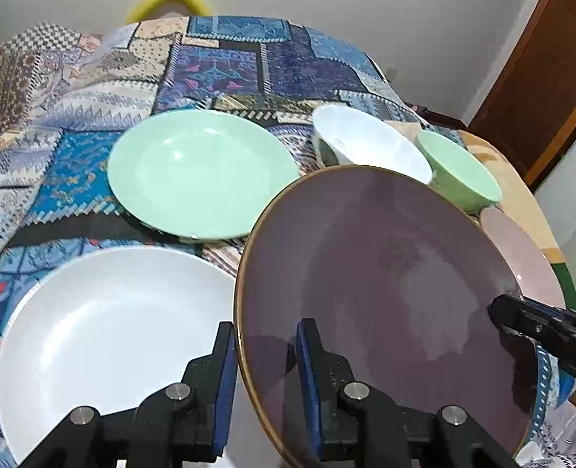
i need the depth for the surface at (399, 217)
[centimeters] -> 18.4 centimeters
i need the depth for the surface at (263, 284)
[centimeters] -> 13.1 centimeters
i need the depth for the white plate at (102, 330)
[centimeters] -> 17.7 centimeters
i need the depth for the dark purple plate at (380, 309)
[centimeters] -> 15.2 centimeters
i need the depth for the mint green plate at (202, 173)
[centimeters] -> 29.8 centimeters
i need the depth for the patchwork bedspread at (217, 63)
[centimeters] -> 59.9 centimeters
